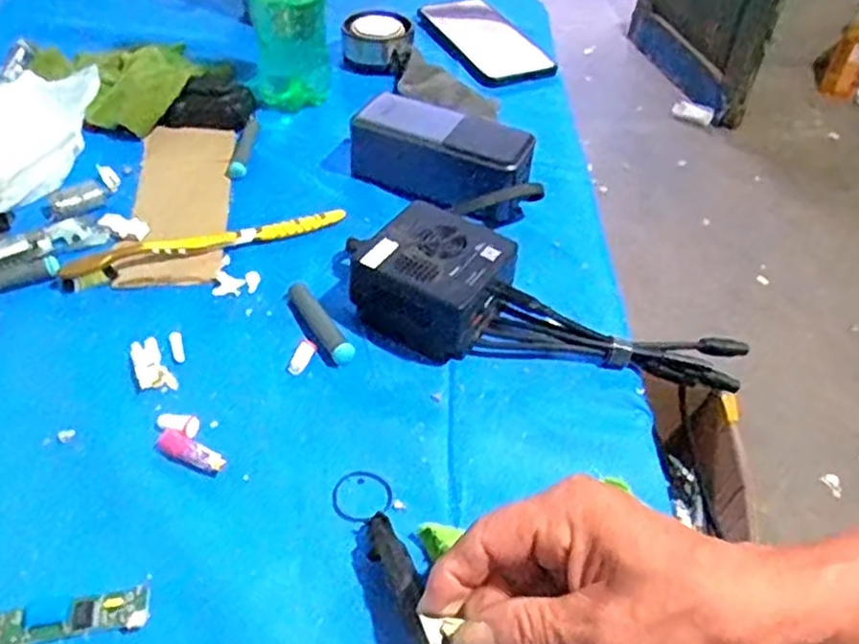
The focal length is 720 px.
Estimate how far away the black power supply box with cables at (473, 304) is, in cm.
44.9
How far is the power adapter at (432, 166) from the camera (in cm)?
54.3
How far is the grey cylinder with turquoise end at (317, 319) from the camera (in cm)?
43.7
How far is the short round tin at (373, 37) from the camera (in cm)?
68.0
